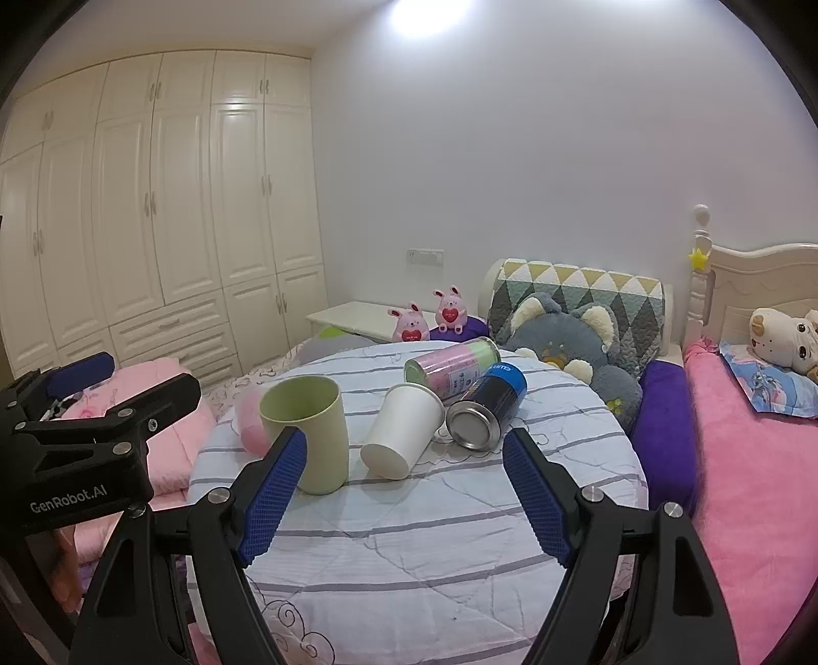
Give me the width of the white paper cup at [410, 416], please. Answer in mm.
I'd put it at 58 mm.
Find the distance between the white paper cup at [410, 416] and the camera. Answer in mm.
Estimated at 307 mm.
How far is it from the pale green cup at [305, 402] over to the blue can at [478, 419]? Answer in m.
Best guess: 0.174 m.
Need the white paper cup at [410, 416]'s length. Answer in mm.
I'd say 103 mm.
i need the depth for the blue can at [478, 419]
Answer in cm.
It's roughly 30.6 cm from the lens.
